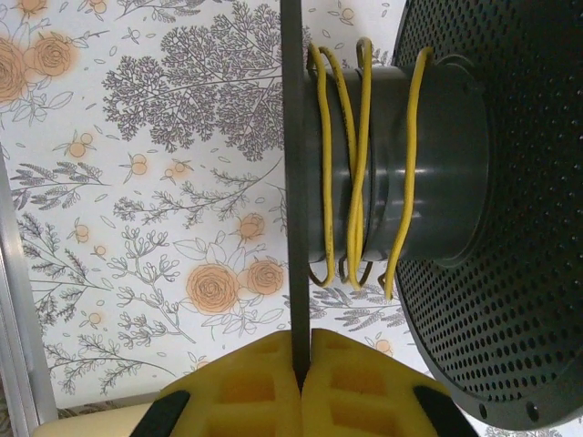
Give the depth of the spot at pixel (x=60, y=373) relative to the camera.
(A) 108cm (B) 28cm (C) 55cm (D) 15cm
(B) 28cm
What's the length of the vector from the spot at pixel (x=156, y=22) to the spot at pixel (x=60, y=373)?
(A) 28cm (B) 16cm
(A) 28cm
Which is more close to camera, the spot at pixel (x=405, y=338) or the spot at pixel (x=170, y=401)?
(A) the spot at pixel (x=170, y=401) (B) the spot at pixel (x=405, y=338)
(A) the spot at pixel (x=170, y=401)
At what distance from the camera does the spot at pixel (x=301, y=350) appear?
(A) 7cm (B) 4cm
(A) 7cm
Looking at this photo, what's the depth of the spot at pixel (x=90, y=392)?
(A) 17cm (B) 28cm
(B) 28cm
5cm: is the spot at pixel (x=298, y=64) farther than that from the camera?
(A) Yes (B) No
(A) Yes
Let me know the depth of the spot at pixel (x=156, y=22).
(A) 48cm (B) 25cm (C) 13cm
(B) 25cm
